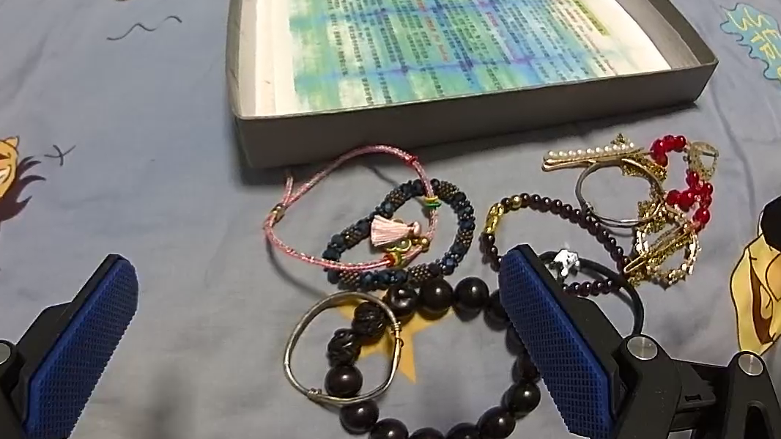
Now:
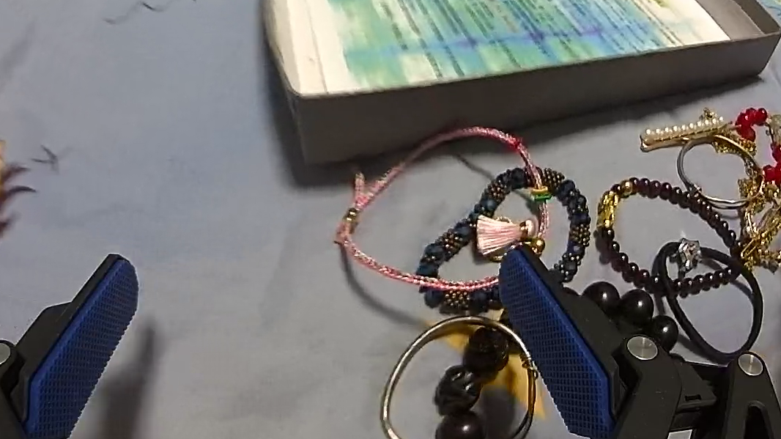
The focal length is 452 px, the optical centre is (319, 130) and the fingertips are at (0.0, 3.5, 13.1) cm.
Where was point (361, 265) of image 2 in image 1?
[278, 248]
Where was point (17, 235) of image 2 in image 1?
[30, 213]
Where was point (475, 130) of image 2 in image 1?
[380, 148]
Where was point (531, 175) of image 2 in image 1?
[425, 186]
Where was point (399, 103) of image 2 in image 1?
[323, 124]
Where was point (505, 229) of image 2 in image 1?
[395, 227]
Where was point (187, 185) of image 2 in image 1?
[160, 179]
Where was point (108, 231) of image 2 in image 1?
[99, 213]
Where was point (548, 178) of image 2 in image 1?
[442, 189]
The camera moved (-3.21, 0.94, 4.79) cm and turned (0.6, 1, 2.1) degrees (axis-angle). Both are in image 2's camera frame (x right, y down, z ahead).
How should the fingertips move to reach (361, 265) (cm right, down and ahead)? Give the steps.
In image 1: (278, 248)
Lens distortion: small
Corrected for the turn = (278, 248) rotated by (-0.6, -1, -2.1) degrees = (274, 255)
Disparity in x = 274 - 361 = -87 px
Pixels from centre = 274 - 319 = -45 px
Depth = (focal length · move right - pixels from centre · move ahead) / disparity = (452 · (-3.21) - (-45) · 4.79) / (-87) = (-1450.92 - (-215.55)) / (-87) = -1235.37 / (-87) = 14.2 cm
Right of the camera ≈ 1.4 cm
Down from the camera ≈ 4.4 cm
Offset = (right, down, depth) - fingertips = (1.4, 4.4, 14.2) - (0.0, 3.5, 13.1) = (1.4, 0.9, 1.1) cm
Between the fingers? maybe
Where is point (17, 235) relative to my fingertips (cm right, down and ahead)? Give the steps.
In image 1: (30, 213)
Lens distortion: too large to triangulate
Depth by eye ≈ 15.0 cm
Right of the camera ≈ -12.2 cm
Down from the camera ≈ 4.3 cm
Offset = (right, down, depth) - fingertips = (-12.2, 4.3, 15.0) - (0.0, 3.5, 13.1) = (-12.2, 0.8, 1.9) cm
Between the fingers? no
